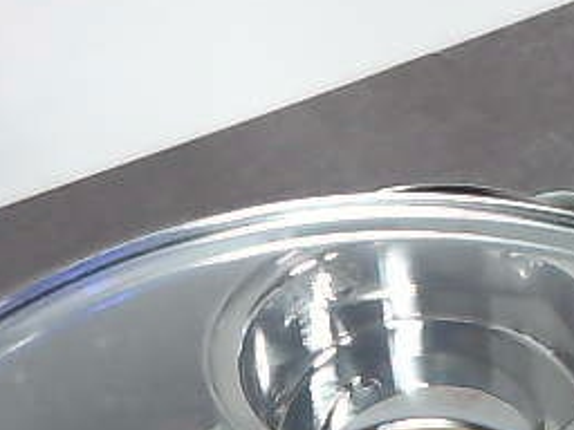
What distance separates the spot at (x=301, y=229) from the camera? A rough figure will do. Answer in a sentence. The z-distance from the camera to the spot at (x=301, y=229) is 20 cm.
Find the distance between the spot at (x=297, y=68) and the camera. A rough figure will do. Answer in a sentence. In this image, the depth of the spot at (x=297, y=68) is roughly 100 cm.
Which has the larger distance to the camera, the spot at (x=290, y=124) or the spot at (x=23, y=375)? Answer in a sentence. Seen from the camera, of the spot at (x=290, y=124) and the spot at (x=23, y=375) the further one is the spot at (x=290, y=124).
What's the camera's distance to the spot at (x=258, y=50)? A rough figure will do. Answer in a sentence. From the look of it, the spot at (x=258, y=50) is 97 cm from the camera.
